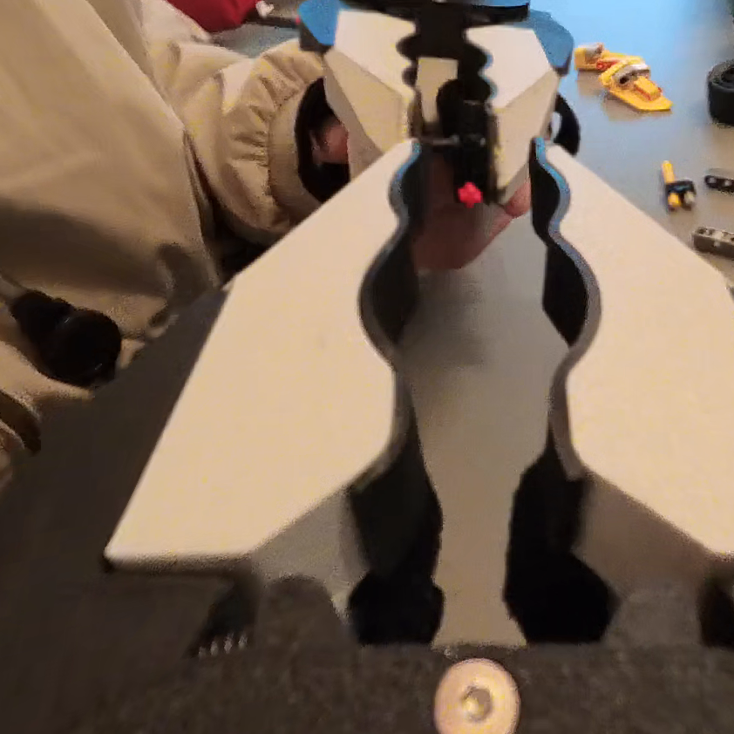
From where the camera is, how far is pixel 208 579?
7.0 cm

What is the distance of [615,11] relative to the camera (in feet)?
1.648

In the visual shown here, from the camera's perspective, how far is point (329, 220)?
0.356 feet

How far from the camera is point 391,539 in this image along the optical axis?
83 mm

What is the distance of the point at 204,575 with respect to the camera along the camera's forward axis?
0.071 metres

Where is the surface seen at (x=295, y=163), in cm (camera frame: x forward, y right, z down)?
(34.2, -3.3, -10.3)

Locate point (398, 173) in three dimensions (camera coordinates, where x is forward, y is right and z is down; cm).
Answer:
(11.8, 0.6, -3.4)

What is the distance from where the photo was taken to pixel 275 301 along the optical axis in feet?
0.316

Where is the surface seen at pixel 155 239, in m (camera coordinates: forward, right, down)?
(0.339, -0.093, -0.064)

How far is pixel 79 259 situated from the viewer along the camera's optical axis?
32.1cm

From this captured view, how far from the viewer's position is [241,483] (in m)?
0.076

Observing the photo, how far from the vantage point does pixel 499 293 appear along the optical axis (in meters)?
0.333
